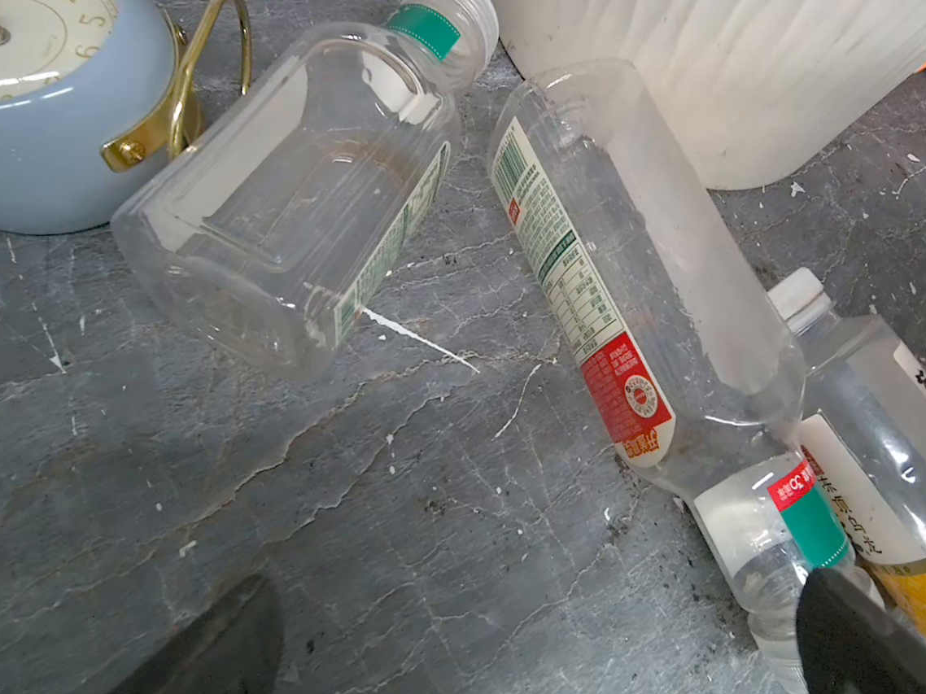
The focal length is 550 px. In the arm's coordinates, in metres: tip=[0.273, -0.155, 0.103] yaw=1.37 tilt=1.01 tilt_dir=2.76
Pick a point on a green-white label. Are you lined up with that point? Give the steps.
Green-white label: at (567, 277)
Spot straight below the gripper: (459, 625)
Error right in the picture ~ 0.023 m
Error up in the picture ~ 0.096 m
Picture right, in the arm's axes = (cos(yaw), sin(yaw)) = (cos(1.37), sin(1.37)) = (0.199, 0.980)
Picture up, in the arm's axes = (-sin(yaw), cos(yaw)) = (-0.980, 0.199)
Move = error right * picture right + error up * picture up = 0.023 * (0.199, 0.980) + 0.096 * (-0.980, 0.199) = (-0.090, 0.042) m
New position = tip + move = (0.273, -0.155) + (-0.090, 0.042) = (0.183, -0.113) m
Distance to move = sqrt((-0.090)**2 + 0.042**2) = 0.099 m
Lined up (within 0.02 m)? 0.099 >= 0.02, so no
